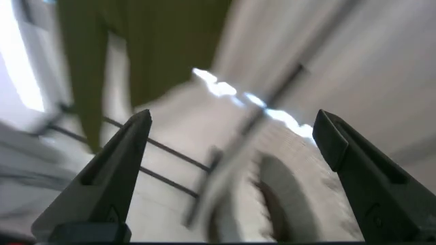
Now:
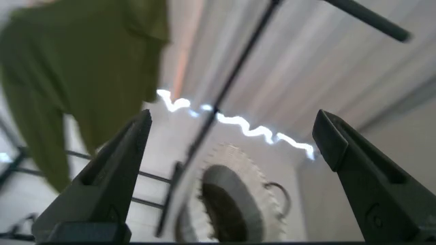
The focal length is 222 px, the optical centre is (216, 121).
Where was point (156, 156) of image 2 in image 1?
[194, 139]
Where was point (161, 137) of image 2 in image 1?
[202, 120]
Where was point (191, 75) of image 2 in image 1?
[242, 56]
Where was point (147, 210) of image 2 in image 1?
[178, 195]
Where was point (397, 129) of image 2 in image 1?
out of view
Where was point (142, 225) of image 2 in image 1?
[171, 210]
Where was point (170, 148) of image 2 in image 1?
[210, 133]
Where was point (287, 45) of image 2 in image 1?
[366, 27]
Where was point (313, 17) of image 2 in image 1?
out of view
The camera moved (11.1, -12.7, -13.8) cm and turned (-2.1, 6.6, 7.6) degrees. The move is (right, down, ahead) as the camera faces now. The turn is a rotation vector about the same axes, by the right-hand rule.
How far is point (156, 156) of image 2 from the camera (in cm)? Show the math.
Match in image 1: (194, 139)
Lens distortion: small
Without the rotation = (194, 139) rotated by (2.1, -6.6, -7.6) degrees = (170, 136)
Disparity in y = 136 − 156 = -20 px
Pixels from centre = 136 − 121 = 15 px
Depth = (focal length × move down − pixels from centre × move ahead) ÷ disparity = (222 × (-12.7) − 15 × (-13.8)) ÷ (-20) = (-2819.4 − (-207)) ÷ (-20) = -2612.4 ÷ (-20) = 130.6 cm
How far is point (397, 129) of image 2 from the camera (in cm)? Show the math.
Match in image 1: out of view, so can't triangulate
Estimated depth ≈ 109.8 cm
